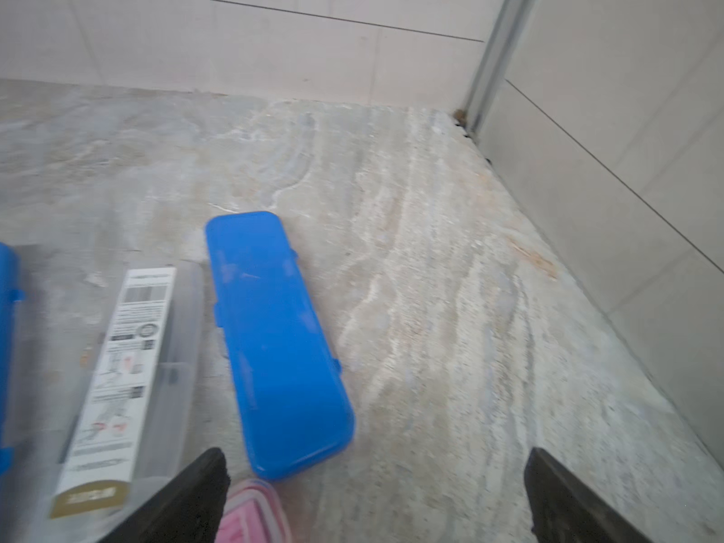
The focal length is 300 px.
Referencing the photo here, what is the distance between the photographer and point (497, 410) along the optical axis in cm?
17.6

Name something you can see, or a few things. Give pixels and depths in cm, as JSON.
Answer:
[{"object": "blue case", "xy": [278, 342], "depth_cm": 16.6}]

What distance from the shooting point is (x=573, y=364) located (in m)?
0.21

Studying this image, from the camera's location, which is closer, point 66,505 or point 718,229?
point 66,505

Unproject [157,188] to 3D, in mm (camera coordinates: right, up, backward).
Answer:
(-165, 62, -254)

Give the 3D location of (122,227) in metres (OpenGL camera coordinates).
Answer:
(-0.169, 0.028, -0.222)

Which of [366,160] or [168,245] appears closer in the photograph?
[168,245]

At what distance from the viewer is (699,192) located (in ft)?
0.71

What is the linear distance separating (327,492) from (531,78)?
412mm

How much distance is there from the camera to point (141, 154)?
0.28 metres

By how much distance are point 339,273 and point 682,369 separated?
0.27m

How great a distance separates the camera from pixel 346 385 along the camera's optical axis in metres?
0.17

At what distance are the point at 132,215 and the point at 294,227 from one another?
0.12 metres

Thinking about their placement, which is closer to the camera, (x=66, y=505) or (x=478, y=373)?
(x=66, y=505)

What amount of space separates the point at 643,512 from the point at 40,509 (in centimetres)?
28.3

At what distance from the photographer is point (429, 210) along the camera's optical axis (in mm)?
293

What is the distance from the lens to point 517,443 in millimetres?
165

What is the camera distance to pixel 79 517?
0.11 metres
